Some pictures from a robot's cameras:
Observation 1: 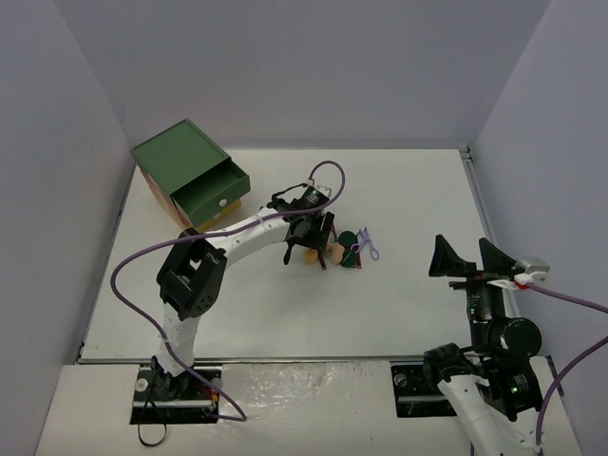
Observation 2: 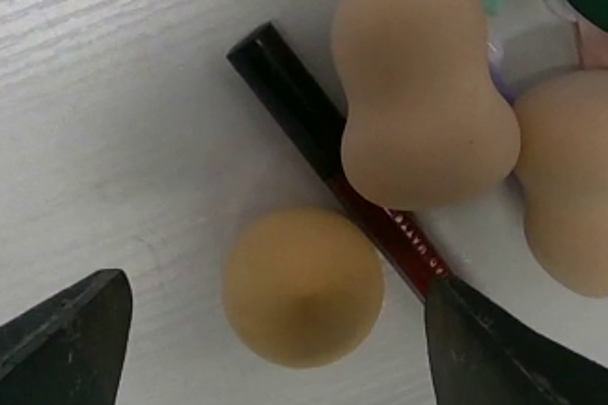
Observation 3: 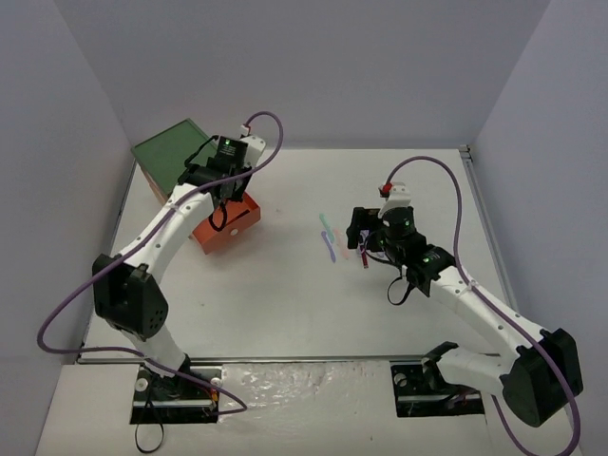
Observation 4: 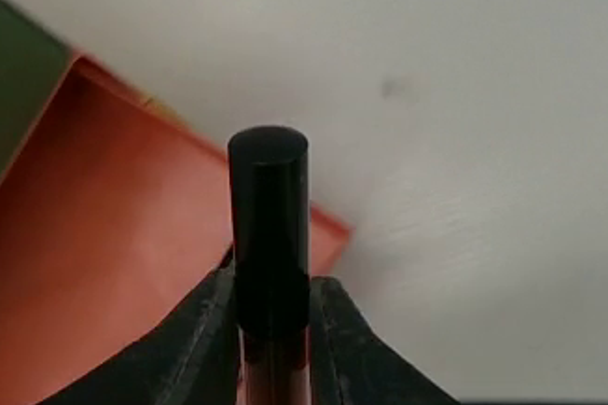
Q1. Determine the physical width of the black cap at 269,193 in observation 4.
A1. 1.3 cm.

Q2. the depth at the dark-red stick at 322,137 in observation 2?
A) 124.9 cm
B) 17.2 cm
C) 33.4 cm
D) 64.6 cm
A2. B) 17.2 cm

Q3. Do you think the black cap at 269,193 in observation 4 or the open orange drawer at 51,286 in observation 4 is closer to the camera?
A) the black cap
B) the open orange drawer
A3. A) the black cap

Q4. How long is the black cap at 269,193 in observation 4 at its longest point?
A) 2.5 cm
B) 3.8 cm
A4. B) 3.8 cm

